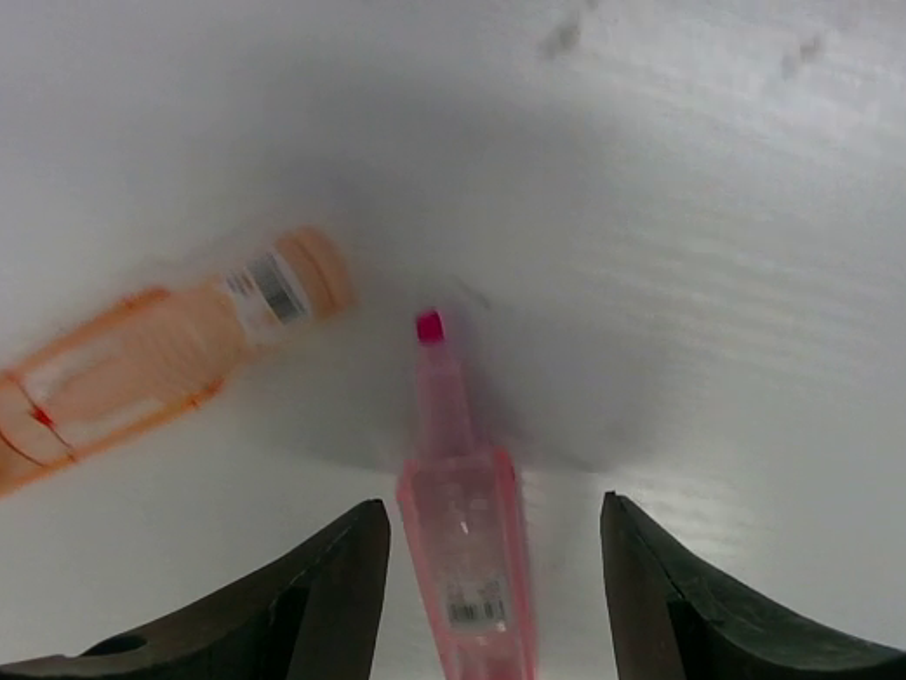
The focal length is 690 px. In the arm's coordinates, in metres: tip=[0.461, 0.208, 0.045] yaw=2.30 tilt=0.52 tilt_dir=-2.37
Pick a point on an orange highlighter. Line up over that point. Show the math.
Orange highlighter: pixel (134, 373)
Going straight down, the gripper lands at: (494, 511)
Offset right in the image ≈ -0.073 m
Offset up in the image ≈ 0.031 m
Image right, in the arm's axes = (cos(yaw), sin(yaw)) = (cos(2.30), sin(2.30)) = (-0.666, 0.746)
Image up, in the arm's axes = (-sin(yaw), cos(yaw)) = (-0.746, -0.666)
Move = offset right × image right + offset up × image up = -0.073 × (-0.666, 0.746) + 0.031 × (-0.746, -0.666) = (0.025, -0.075) m
Target = tip + move = (0.461, 0.208) + (0.025, -0.075) = (0.486, 0.133) m
Length of the move = √(0.025² + (-0.075)²) = 0.079 m
Already lined up (within 0.02 m)? 0.079 ≥ 0.02, so no
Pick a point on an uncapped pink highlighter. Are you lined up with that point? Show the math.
Uncapped pink highlighter: pixel (472, 609)
Going straight down, the gripper lands at: (494, 511)
Offset right in the image ≈ -0.006 m
Offset up in the image ≈ -0.027 m
Image right, in the arm's axes = (cos(yaw), sin(yaw)) = (cos(2.30), sin(2.30)) = (-0.666, 0.746)
Image up, in the arm's axes = (-sin(yaw), cos(yaw)) = (-0.746, -0.666)
Move = offset right × image right + offset up × image up = -0.006 × (-0.666, 0.746) + (-0.027) × (-0.746, -0.666) = (0.024, 0.014) m
Target = tip + move = (0.461, 0.208) + (0.024, 0.014) = (0.485, 0.222) m
Length of the move = √(0.024² + 0.014²) = 0.028 m
Lined up (within 0.02 m)? 0.028 ≥ 0.02, so no
